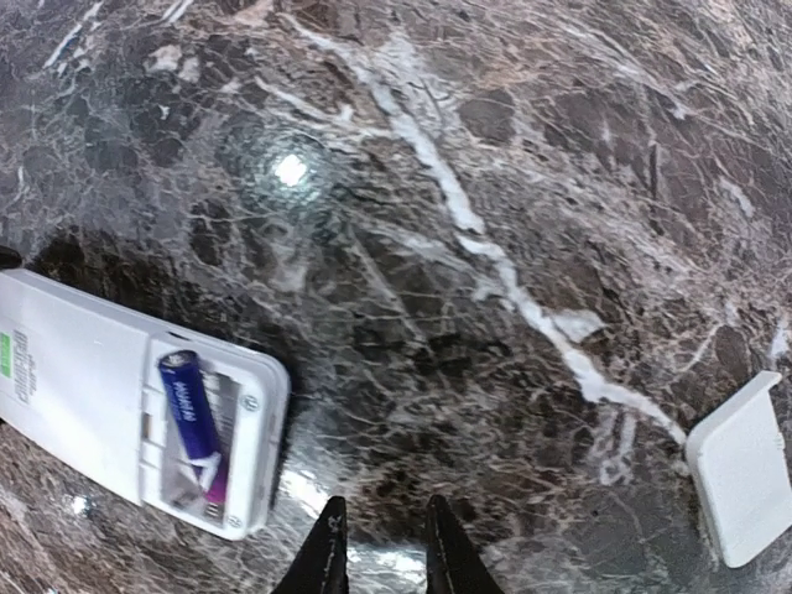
[request] Vertically, in the tool's frame, how far is it from the tool tip's line to the purple battery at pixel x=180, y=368?
(A) up: 3.5 centimeters
(B) down: 3.5 centimeters
[reply] (A) up: 3.5 centimeters
[request] In the direction the gripper is pointing, how far off is the purple battery?
(A) 2.2 centimeters
(B) 1.0 centimeters
[reply] (B) 1.0 centimeters
[request] Do I correct left or right to get aligned with the purple battery?
(A) left
(B) right
[reply] (A) left
